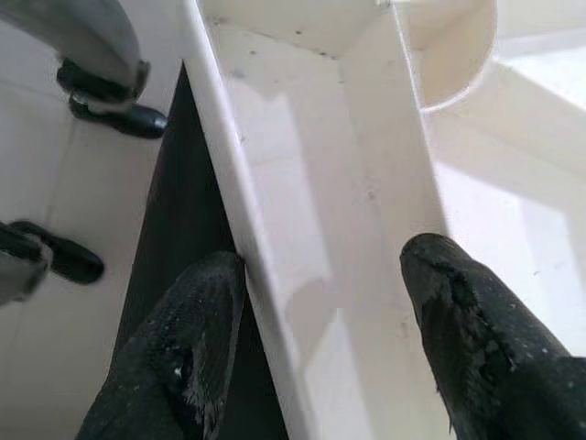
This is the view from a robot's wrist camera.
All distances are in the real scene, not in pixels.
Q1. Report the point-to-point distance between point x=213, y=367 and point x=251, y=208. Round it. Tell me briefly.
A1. I get 4 centimeters.

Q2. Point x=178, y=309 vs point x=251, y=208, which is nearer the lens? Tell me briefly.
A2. Pretty sure it's point x=178, y=309.

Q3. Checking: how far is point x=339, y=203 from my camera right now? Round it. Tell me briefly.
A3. 15 centimeters or so.

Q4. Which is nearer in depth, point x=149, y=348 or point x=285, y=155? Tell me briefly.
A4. Point x=149, y=348, I think.

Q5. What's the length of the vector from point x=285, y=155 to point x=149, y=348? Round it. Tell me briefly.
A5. Best guess: 10 centimeters.

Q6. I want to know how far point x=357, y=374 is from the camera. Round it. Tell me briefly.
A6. The camera is 14 centimeters from point x=357, y=374.

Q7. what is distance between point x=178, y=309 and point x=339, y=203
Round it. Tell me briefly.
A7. It's about 9 centimeters.

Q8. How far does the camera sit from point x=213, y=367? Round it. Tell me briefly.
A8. Around 7 centimeters.

